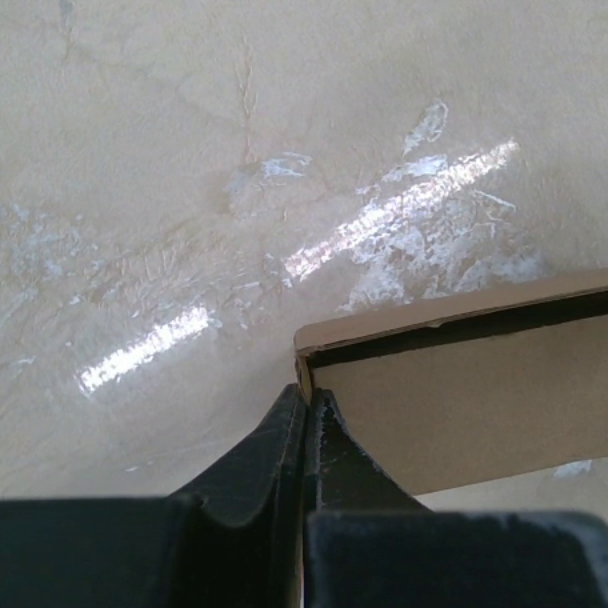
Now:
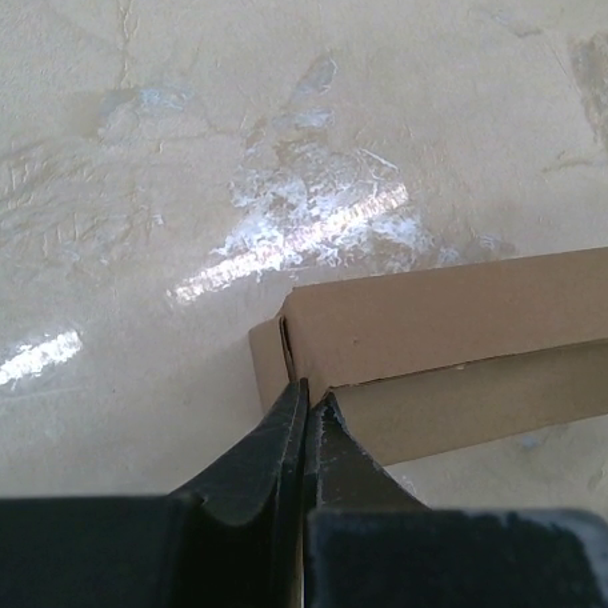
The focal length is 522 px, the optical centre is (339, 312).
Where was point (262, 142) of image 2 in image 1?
[378, 197]
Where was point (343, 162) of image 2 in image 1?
[458, 207]
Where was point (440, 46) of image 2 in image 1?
[557, 67]
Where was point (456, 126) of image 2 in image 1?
[577, 152]
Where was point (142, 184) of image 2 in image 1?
[271, 252]
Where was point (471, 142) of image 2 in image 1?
[594, 167]
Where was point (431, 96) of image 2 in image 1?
[548, 124]
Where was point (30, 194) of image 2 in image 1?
[178, 271]
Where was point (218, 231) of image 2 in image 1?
[341, 288]
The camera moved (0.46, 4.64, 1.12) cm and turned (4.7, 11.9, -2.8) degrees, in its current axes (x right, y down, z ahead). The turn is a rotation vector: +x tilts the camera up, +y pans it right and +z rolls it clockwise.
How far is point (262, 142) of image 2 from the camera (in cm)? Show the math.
In image 1: (378, 197)
Lens distortion: small
Corrected for the turn = (378, 197) rotated by (-4.7, -11.9, 2.8) degrees = (274, 240)
Shift in y = 240 - 142 = 98 px
Pixels from centre = 240 - 312 = -72 px
Depth = (focal length × move down - pixels from centre × move ahead) / shift = (522 × 4.64 - (-72) × 1.12) / 98 = (2422.08 - (-80.64)) / 98 = 2502.72 / 98 = 25.5 cm
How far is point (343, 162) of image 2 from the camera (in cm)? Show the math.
In image 1: (458, 207)
Lens distortion: small
Corrected for the turn = (458, 207) rotated by (-4.7, -11.9, 2.8) degrees = (351, 256)
Shift in y = 256 - 162 = 94 px
Pixels from centre = 256 - 312 = -56 px
Depth = (focal length × move down - pixels from centre × move ahead) / shift = (522 × 4.64 - (-56) × 1.12) / 94 = (2422.08 - (-62.72)) / 94 = 2484.8 / 94 = 26.4 cm
